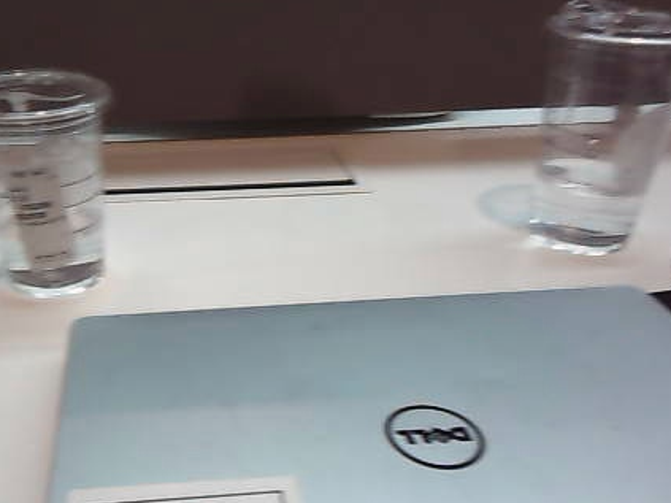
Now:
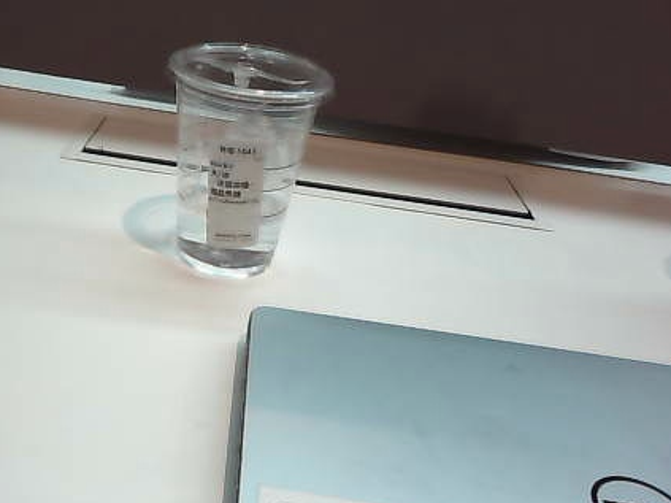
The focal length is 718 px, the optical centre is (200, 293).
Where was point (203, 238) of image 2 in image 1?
[26, 264]
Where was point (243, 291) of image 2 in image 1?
[75, 305]
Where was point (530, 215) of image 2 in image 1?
[352, 180]
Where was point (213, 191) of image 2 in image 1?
[19, 216]
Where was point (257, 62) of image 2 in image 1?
[34, 86]
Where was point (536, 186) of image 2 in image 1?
[359, 152]
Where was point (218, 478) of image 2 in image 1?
[40, 492]
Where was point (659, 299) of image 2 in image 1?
[469, 235]
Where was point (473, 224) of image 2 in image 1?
[297, 199]
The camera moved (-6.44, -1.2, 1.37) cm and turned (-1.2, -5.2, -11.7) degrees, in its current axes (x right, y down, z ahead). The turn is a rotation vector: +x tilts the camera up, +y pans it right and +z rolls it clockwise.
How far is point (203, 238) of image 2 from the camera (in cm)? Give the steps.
In image 1: (26, 264)
Lens distortion: small
With the camera's turn undone = (26, 264) rotated by (1.2, 5.2, 11.7) degrees = (104, 222)
Shift in x = 104 − 203 = -99 px
Pixels from centre = 104 − 200 = -96 px
Depth = (focal length × move right − pixels from centre × move ahead) ÷ shift = (718 × (-6.44) − (-96) × 1.37) ÷ (-99) = (-4623.92 − (-131.52)) ÷ (-99) = -4492.4 ÷ (-99) = 45.4 cm
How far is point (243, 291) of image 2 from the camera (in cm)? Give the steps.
In image 1: (75, 305)
Lens distortion: small
With the camera's turn undone = (75, 305) rotated by (1.2, 5.2, 11.7) degrees = (142, 271)
Shift in x = 142 − 243 = -101 px
Pixels from centre = 142 − 200 = -58 px
Depth = (focal length × move right − pixels from centre × move ahead) ÷ shift = (718 × (-6.44) − (-58) × 1.37) ÷ (-101) = (-4623.92 − (-79.46)) ÷ (-101) = -4544.46 ÷ (-101) = 45.0 cm
